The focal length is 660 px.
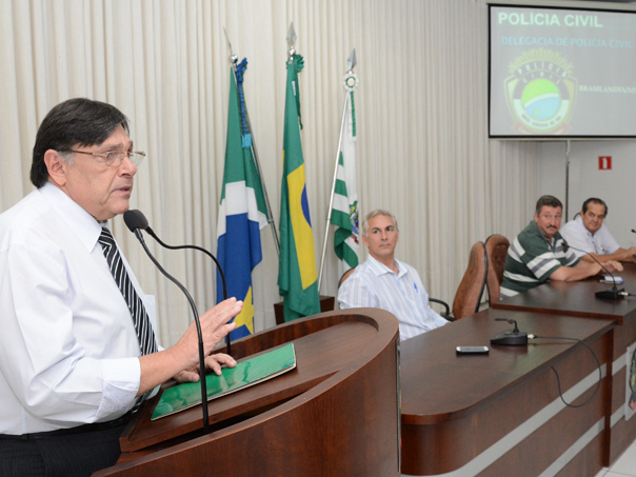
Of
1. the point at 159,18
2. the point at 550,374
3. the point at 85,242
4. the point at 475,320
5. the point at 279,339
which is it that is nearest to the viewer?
the point at 85,242

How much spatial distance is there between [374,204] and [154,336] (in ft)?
13.4

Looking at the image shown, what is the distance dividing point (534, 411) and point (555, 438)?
284 millimetres

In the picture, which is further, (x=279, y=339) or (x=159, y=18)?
(x=159, y=18)

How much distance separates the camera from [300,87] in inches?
187

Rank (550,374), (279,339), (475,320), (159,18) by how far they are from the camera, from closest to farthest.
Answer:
(279,339) → (550,374) → (475,320) → (159,18)

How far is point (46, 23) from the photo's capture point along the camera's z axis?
130 inches

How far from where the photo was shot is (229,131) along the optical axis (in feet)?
12.9

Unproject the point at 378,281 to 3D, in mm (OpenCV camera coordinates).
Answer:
(299, 214, 3269)

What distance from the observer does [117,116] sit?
1.38 metres

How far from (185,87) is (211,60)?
0.27 m

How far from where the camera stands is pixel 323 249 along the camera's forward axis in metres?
4.71

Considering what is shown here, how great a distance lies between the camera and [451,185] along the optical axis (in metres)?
6.47

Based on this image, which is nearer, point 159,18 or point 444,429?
point 444,429

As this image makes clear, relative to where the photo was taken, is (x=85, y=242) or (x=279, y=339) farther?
(x=279, y=339)

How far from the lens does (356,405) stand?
1136 mm

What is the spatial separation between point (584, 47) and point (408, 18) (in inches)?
93.2

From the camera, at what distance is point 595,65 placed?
280 inches

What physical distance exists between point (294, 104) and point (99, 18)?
1291 mm

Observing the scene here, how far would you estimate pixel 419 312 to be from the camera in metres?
3.38

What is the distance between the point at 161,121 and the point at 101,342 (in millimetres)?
2777

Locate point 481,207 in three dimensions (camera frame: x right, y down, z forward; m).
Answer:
(1.72, -0.32, 6.95)

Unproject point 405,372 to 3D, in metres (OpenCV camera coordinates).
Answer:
(0.30, 0.46, 2.29)
